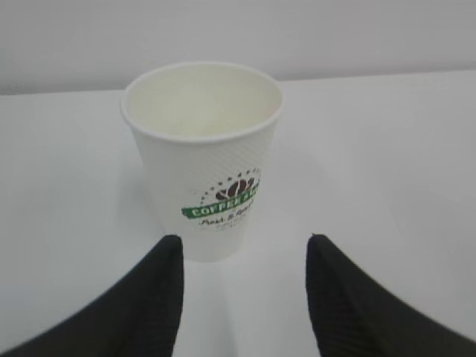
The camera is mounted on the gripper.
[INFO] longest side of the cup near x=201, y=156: 11.4 cm
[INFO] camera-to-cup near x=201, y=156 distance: 18.1 cm
